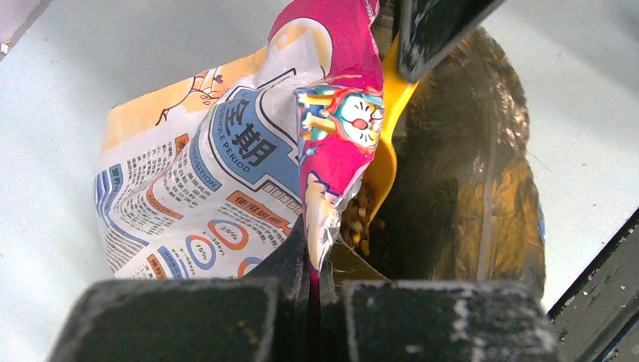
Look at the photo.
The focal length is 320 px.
How far into the scene is pixel 303,167, counting from the camera?
Options: 0.049 meters | 0.099 meters
0.099 meters
Tell me the distance from the viewpoint to pixel 181,29.
Options: 0.405 meters | 0.234 meters | 0.701 meters | 0.135 meters
0.405 meters
distance from camera to pixel 244,157?
Options: 0.245 meters | 0.156 meters
0.156 meters
whats closer to the camera pixel 574,336 or pixel 117,197
Options: pixel 117,197 | pixel 574,336
pixel 117,197
how far is it pixel 574,336 to pixel 181,29
Options: 0.879 meters | 0.577 meters | 1.340 meters
0.577 meters
